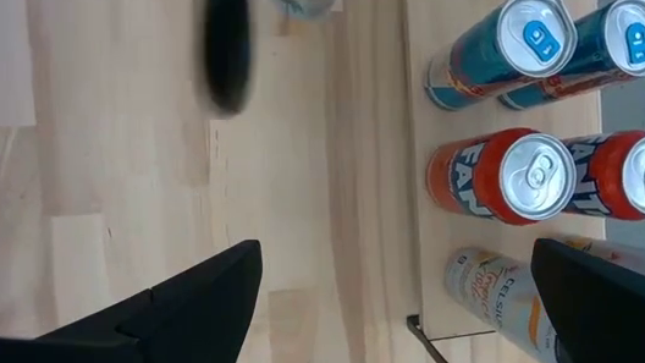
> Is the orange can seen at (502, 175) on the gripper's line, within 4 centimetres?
no
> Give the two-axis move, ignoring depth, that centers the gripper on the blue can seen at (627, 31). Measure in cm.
Go 15.5 centimetres right and 6.0 centimetres up.
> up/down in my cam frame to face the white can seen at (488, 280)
Down, in its own frame.
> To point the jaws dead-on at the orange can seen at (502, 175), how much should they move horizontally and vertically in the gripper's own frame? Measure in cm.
Move 7.5 centimetres right and 2.5 centimetres down.
